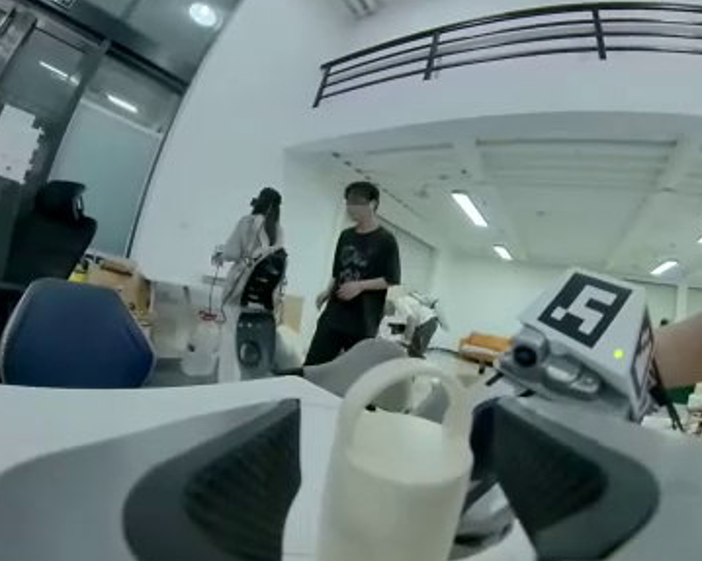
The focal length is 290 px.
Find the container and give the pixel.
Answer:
(392,540)

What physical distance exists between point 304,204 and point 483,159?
2.225 m

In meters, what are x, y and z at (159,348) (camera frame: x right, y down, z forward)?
(-1.629, 0.587, 2.342)

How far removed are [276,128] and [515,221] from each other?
385.9cm

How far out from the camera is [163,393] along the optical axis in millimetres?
446

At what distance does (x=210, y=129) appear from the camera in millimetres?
2661

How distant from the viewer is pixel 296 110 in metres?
3.271

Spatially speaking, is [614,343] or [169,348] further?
[169,348]

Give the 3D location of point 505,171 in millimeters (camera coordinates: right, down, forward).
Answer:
(1730, -1251, 2889)

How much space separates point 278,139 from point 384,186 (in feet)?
6.219

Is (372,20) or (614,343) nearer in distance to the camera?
(614,343)

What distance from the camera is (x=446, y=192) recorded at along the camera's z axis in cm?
401.2

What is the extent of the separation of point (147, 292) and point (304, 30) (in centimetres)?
345.8

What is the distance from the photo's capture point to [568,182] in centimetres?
263.4

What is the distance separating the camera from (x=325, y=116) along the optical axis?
294.0 centimetres

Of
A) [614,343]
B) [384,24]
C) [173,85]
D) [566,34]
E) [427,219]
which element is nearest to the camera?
[614,343]

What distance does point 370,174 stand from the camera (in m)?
4.175

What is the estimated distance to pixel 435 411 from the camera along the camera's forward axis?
0.850 m
